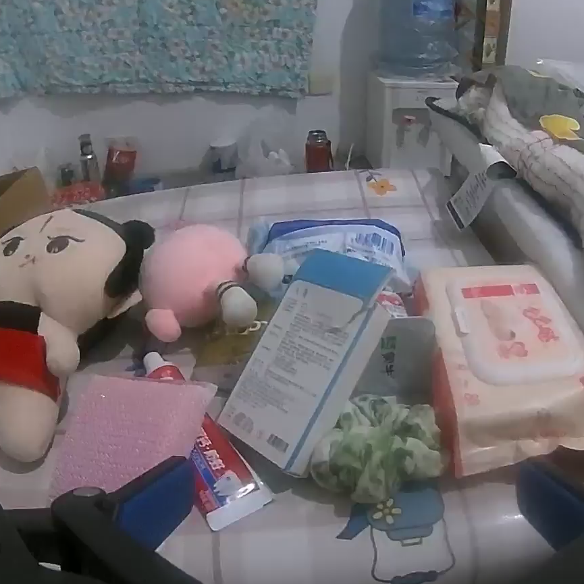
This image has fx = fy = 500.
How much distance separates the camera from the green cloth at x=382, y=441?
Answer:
27 cm
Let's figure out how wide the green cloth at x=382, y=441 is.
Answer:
7 cm
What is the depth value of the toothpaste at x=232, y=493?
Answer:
28 cm
